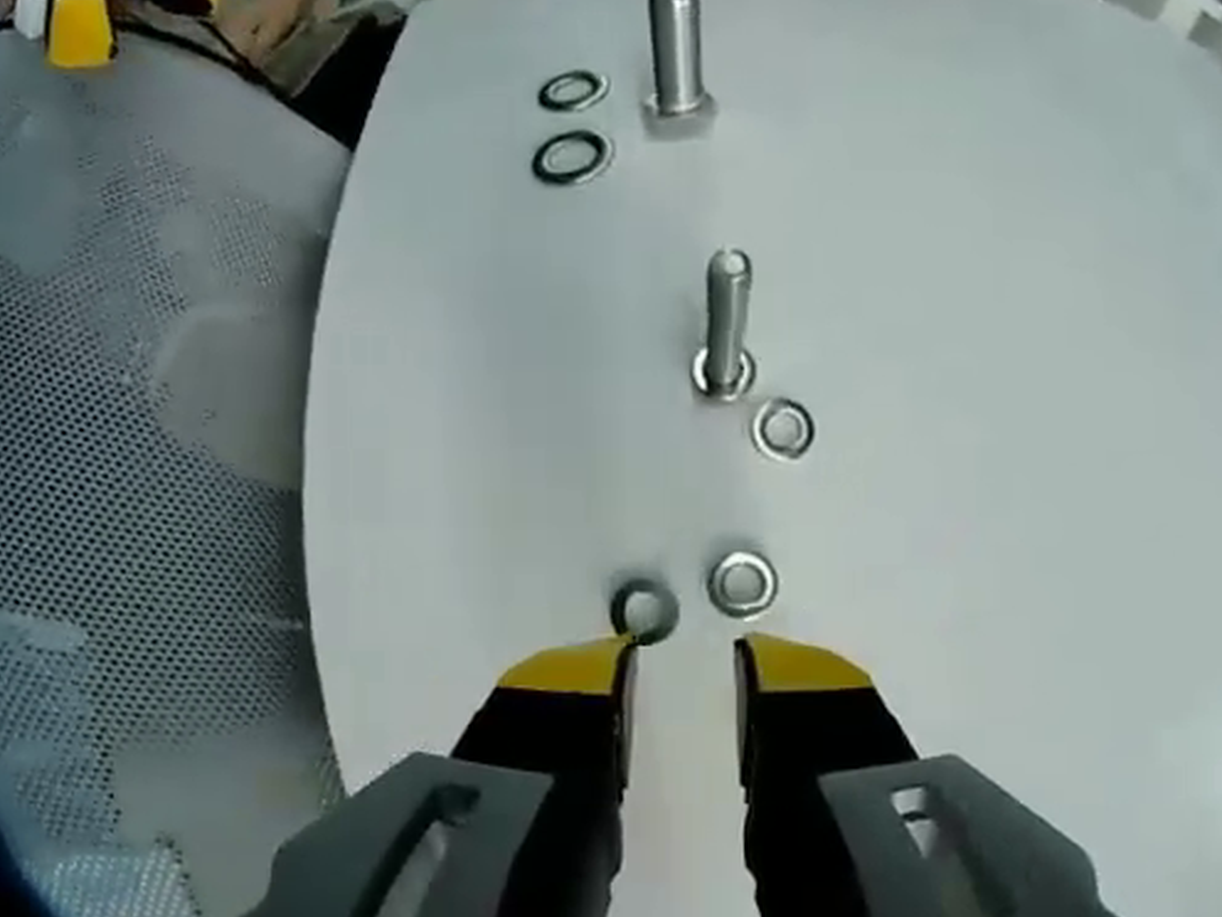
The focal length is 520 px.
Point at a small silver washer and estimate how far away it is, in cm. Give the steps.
Location: (737, 563)
Edge pixels: (708, 584), (777, 584)
Apparent size = 777 - 708 = 69 px
Actual size ≈ 1.9 cm
Distance = focal length · actual size / apparent size = 520 · 1.9 / 69 = 14.3 cm
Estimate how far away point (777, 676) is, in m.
0.085
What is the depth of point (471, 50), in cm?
25.9
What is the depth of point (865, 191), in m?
0.187
